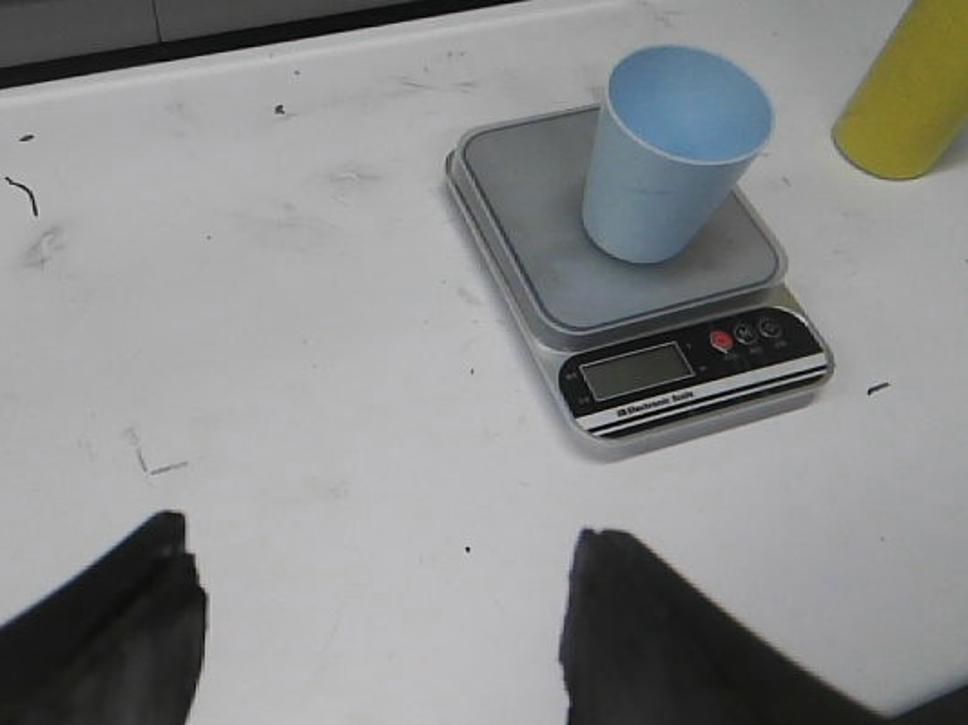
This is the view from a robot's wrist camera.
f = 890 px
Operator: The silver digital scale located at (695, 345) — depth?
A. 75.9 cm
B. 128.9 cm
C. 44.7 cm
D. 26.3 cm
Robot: C. 44.7 cm
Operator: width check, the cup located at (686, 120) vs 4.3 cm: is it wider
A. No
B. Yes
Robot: B. Yes
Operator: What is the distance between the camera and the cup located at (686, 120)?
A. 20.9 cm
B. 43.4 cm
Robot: B. 43.4 cm
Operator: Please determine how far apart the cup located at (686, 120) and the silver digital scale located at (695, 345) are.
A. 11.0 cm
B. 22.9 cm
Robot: A. 11.0 cm
